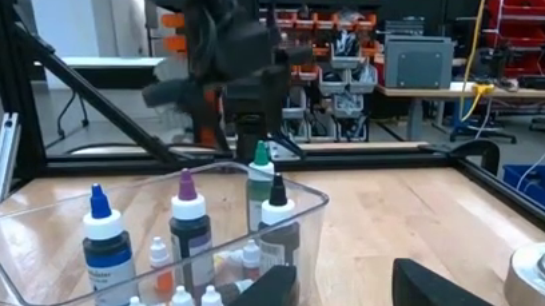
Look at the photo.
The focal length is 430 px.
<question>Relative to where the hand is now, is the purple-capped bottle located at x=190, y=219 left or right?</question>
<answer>Left.</answer>
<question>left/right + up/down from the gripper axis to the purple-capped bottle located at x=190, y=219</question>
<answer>9.5 centimetres left / 7.1 centimetres down.</answer>
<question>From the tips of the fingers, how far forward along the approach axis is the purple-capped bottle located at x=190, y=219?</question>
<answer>20.3 centimetres.</answer>
